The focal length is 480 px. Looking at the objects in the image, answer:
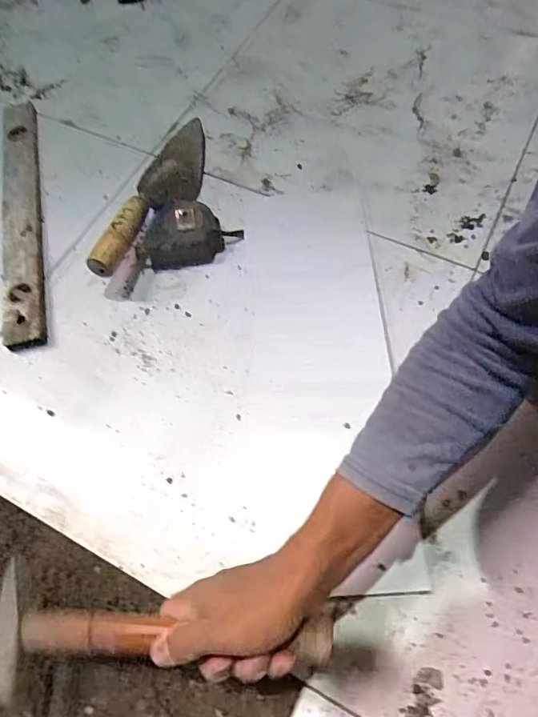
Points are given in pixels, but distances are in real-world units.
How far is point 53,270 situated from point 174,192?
0.203 meters

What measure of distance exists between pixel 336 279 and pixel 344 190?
157 millimetres

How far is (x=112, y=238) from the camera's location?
0.584m

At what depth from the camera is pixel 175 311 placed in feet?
2.005

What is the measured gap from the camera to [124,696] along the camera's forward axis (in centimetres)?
43.7

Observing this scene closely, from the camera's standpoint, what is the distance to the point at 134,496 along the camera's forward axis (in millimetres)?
511

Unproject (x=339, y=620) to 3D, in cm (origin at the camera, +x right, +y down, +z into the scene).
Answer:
(6.6, 24.6, 45.2)

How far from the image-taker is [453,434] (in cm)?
36.1

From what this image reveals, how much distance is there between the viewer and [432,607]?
452 millimetres

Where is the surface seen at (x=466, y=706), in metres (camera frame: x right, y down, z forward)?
(0.172, 0.303, 0.419)

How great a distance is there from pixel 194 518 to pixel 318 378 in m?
0.204

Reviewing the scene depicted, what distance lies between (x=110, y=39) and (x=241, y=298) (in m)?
0.690

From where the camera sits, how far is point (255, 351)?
1.889ft

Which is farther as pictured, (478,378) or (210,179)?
(210,179)

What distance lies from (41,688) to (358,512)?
349 millimetres

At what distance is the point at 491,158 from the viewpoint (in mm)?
700

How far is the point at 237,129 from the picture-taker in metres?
0.756

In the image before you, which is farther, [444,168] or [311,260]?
[444,168]

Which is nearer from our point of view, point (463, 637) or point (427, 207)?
point (463, 637)

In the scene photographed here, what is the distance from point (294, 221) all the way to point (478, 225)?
0.247 metres

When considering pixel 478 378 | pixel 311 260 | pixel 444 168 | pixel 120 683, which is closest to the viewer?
pixel 478 378

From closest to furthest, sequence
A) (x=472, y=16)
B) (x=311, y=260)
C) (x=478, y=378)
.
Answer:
1. (x=478, y=378)
2. (x=311, y=260)
3. (x=472, y=16)

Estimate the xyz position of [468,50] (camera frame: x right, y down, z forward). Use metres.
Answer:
(0.336, -0.517, 0.809)
